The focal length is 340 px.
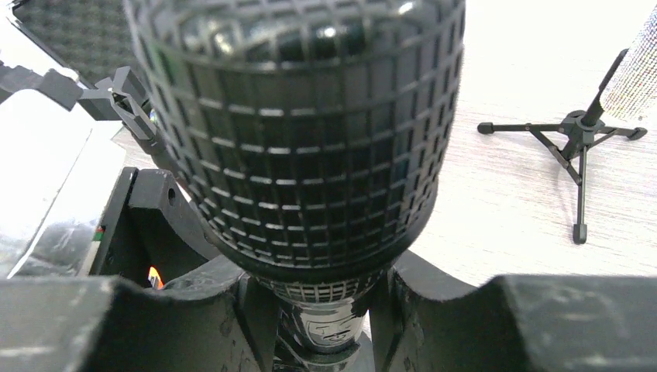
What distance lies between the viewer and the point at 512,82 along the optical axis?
0.518 metres

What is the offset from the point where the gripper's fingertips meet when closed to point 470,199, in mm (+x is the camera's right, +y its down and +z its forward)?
(176, -1, 264)

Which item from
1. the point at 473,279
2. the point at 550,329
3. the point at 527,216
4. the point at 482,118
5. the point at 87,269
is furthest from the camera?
the point at 482,118

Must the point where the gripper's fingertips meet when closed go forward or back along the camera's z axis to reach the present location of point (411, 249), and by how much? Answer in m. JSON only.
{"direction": "forward", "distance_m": 0.240}

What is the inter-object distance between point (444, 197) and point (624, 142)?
242 mm

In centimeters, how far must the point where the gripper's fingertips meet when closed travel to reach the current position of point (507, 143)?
39.6

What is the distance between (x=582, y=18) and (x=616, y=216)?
1.122 ft

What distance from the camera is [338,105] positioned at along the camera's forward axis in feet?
0.143

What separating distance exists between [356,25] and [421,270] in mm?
66

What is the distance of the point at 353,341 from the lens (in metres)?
0.137

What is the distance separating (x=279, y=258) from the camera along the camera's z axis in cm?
6.3

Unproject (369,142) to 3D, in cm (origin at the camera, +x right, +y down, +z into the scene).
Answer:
(0.6, -0.6, 4.8)

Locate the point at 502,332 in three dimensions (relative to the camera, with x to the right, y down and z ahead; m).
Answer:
(0.018, 0.015, 0.034)

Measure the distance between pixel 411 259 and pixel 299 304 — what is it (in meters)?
0.034

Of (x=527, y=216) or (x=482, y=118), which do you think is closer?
(x=527, y=216)

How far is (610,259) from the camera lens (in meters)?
0.346

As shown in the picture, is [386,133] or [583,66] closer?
[386,133]

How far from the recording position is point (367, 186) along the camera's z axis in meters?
0.053

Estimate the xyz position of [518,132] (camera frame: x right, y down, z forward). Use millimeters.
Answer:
(261, -76, 461)

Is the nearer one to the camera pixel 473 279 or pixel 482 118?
pixel 473 279

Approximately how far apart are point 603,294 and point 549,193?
43.7 centimetres

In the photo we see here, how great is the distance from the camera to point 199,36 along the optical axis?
0.132 ft

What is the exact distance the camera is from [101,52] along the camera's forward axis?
532 mm

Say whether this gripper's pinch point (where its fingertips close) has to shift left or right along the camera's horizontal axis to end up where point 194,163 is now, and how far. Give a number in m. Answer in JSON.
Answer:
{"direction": "left", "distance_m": 0.018}

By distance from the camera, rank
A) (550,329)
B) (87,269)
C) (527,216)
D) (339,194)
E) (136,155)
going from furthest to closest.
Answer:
(136,155) > (527,216) > (87,269) > (339,194) > (550,329)

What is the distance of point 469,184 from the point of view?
1.399 feet

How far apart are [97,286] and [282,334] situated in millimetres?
105
